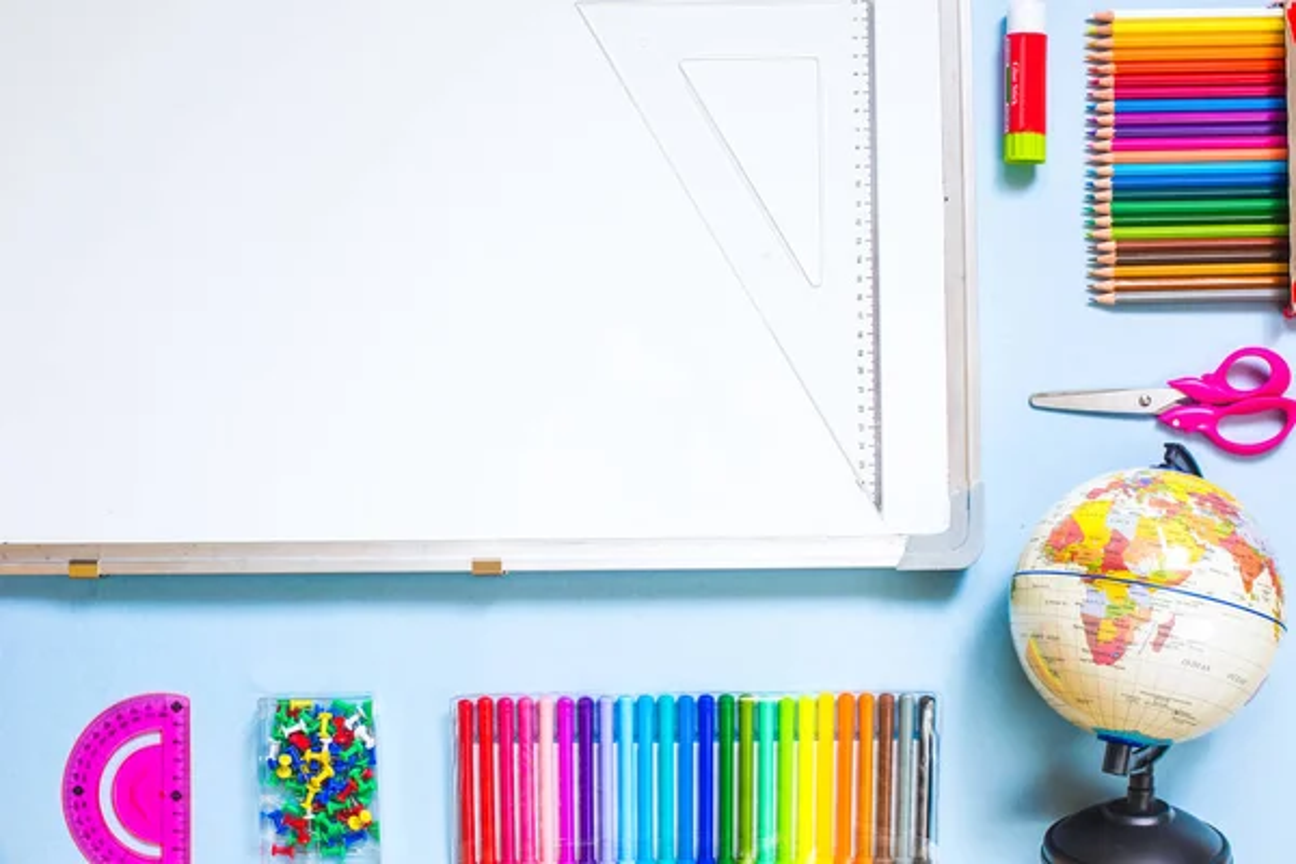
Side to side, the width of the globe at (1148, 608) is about 0.14 metres.
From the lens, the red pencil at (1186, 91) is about 1.30 metres away.
